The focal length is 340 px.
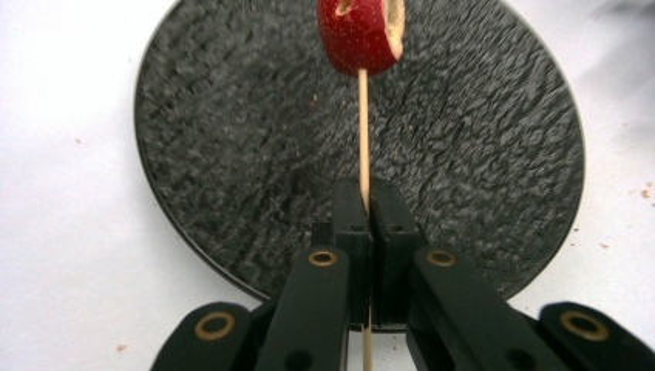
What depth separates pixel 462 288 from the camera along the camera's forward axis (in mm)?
61

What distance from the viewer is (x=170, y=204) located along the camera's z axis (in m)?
0.123

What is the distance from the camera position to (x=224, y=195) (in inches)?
5.25

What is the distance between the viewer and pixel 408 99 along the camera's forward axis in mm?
175

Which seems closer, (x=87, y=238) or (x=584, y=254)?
(x=87, y=238)

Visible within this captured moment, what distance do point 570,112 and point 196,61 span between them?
0.185m

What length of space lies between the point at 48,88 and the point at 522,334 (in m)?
0.208

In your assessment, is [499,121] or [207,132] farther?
[499,121]

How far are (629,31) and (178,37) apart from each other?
0.962 feet

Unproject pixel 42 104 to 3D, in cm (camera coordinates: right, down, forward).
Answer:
(-13.4, -3.8, 15.6)

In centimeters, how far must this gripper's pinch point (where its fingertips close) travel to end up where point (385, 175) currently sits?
4.7

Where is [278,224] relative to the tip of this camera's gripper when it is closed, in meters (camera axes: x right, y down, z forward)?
(-0.029, 0.008, 0.020)

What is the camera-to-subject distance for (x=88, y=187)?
0.474ft

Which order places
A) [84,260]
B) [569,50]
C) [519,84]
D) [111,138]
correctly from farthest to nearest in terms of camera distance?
[569,50], [519,84], [111,138], [84,260]

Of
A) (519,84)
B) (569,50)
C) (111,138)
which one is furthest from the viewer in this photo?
(569,50)

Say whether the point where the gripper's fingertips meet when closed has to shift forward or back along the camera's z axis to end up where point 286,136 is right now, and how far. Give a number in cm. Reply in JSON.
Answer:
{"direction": "forward", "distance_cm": 4.1}

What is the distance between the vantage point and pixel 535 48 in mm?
182

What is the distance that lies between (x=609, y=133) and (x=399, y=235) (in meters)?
0.197

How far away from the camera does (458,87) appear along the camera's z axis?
0.180 meters

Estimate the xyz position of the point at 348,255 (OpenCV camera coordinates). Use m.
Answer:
(0.004, 0.015, 0.072)

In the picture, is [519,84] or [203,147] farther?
[519,84]

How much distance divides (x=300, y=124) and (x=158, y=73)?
66 millimetres

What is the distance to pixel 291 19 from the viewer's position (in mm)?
179

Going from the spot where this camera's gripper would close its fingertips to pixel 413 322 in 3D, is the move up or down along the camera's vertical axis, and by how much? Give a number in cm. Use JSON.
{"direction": "down", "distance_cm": 2.3}

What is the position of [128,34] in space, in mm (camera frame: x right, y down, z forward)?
(-106, -80, 177)

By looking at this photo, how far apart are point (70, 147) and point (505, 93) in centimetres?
21.5

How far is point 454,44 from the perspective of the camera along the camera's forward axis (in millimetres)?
189
